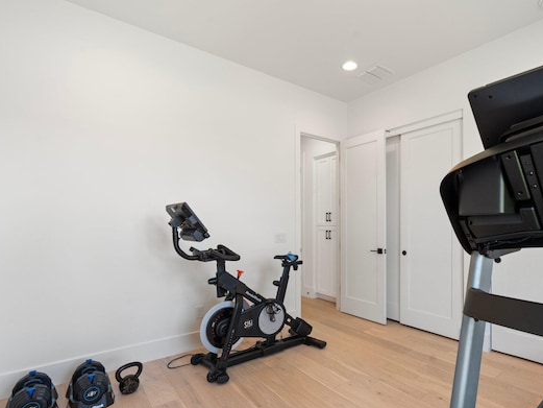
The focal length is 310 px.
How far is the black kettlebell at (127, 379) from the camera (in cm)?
227.3
